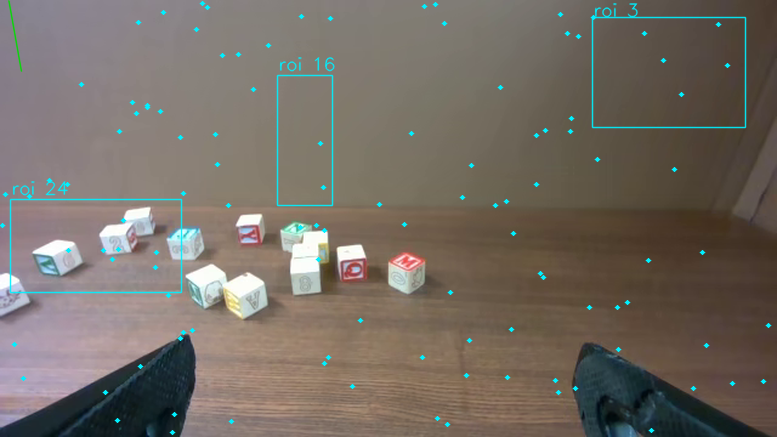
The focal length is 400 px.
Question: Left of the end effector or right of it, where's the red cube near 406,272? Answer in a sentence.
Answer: Pretty sure it's right.

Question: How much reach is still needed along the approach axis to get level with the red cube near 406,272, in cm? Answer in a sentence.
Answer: That'd be 28.2 cm.

